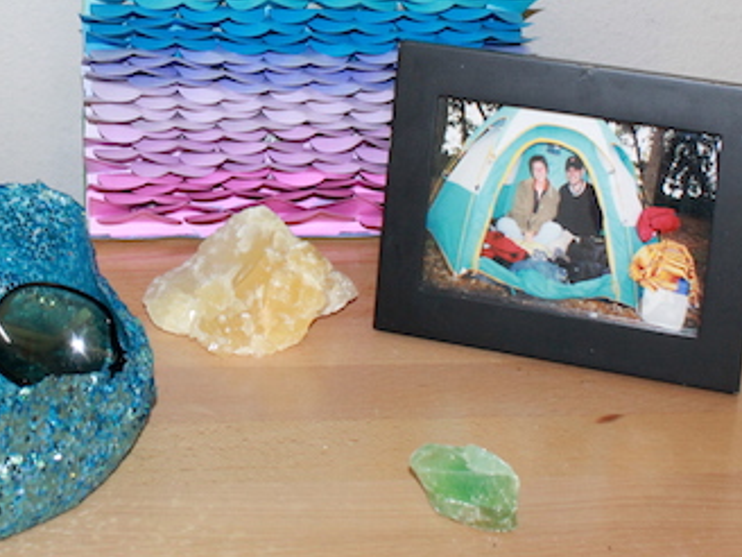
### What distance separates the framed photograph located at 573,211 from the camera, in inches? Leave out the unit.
45.4

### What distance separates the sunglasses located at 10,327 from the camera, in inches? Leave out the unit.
43.1

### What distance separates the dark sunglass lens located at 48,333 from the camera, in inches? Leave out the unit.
42.6

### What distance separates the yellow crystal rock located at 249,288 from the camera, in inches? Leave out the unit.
46.3

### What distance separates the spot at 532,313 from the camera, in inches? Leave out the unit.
45.8

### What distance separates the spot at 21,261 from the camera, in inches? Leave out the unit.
46.6

